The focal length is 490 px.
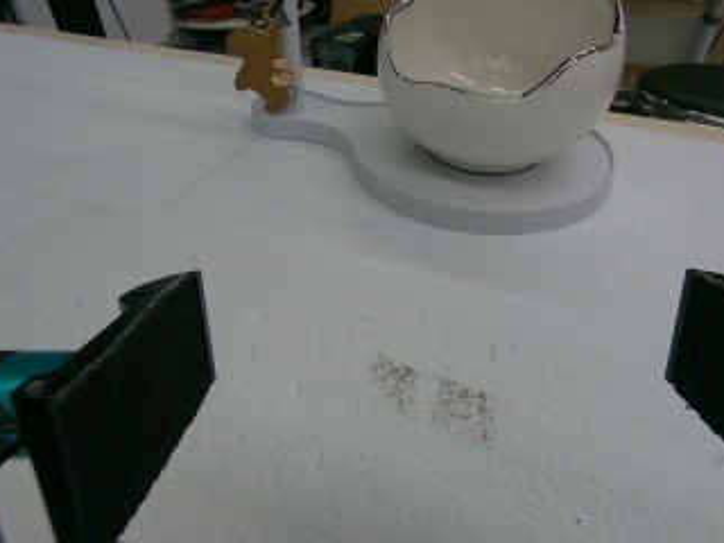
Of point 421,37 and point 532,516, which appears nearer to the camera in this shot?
point 532,516

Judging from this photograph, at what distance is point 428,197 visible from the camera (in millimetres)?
268

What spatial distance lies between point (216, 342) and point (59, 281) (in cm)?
9.1

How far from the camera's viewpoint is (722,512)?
149mm

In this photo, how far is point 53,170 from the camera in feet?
1.055

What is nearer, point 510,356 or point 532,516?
point 532,516

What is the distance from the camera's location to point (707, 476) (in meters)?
0.158

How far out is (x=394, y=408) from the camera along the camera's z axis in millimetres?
182

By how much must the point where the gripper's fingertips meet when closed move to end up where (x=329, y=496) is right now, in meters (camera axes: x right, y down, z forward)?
(-0.025, 0.064, 0.045)

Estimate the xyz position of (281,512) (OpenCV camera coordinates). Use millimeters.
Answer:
(-25, 75, 154)

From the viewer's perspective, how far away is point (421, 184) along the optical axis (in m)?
0.277

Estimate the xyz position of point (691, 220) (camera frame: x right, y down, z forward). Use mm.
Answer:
(191, -29, 274)

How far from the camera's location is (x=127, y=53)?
0.516 meters

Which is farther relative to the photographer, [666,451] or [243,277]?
[243,277]

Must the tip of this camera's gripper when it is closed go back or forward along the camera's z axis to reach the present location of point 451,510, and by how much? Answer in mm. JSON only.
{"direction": "forward", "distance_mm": 41}

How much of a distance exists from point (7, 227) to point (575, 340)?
0.971 ft

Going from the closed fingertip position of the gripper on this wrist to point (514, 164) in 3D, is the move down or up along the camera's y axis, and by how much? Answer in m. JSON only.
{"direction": "up", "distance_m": 0.068}

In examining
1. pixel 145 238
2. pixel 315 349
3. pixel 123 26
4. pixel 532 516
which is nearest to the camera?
pixel 532 516

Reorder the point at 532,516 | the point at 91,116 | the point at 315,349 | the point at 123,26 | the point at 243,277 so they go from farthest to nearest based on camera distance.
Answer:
the point at 123,26 > the point at 91,116 > the point at 243,277 > the point at 315,349 > the point at 532,516

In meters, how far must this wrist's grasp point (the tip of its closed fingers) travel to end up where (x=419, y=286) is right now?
0.122

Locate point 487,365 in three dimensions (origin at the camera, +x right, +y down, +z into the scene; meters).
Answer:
(0.051, 0.038, 0.196)

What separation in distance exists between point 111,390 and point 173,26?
258.7 cm

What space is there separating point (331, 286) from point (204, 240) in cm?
7.7

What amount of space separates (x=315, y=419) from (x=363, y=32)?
1691mm

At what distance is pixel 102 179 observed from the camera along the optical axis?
12.31 inches

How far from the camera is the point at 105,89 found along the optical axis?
0.431 meters

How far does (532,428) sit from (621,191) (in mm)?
192
